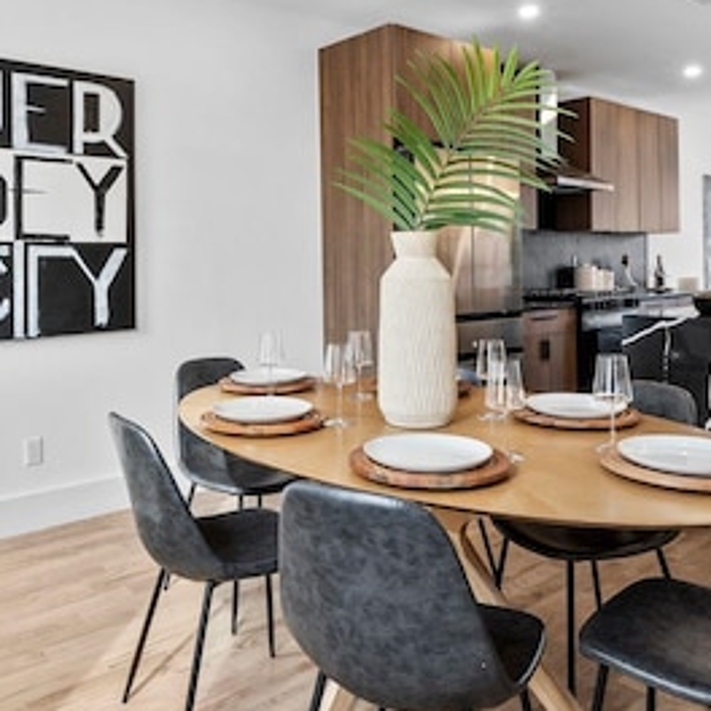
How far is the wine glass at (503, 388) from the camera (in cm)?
187.1
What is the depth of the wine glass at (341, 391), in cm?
216.3
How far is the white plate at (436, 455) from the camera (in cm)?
162.9
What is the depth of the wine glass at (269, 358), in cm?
233.0
